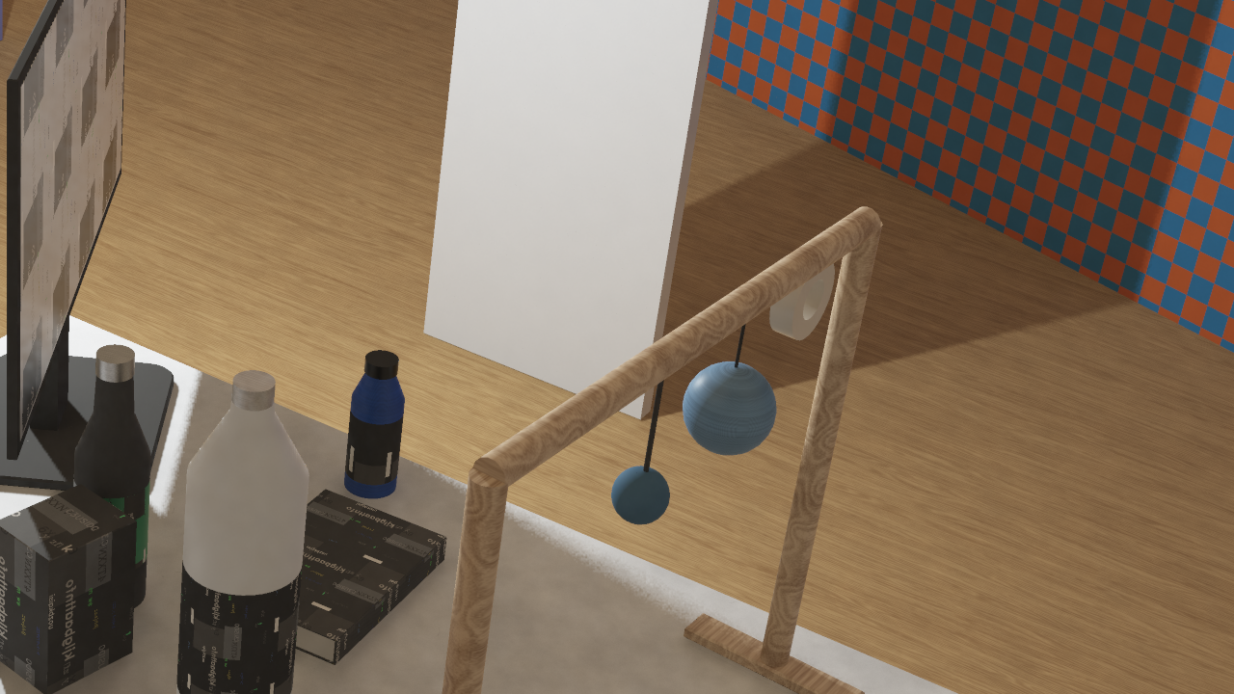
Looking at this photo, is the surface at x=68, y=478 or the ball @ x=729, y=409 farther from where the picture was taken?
the surface at x=68, y=478

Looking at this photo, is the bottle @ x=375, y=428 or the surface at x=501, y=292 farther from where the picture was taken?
the surface at x=501, y=292

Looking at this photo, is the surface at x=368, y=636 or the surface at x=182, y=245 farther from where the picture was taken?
the surface at x=182, y=245

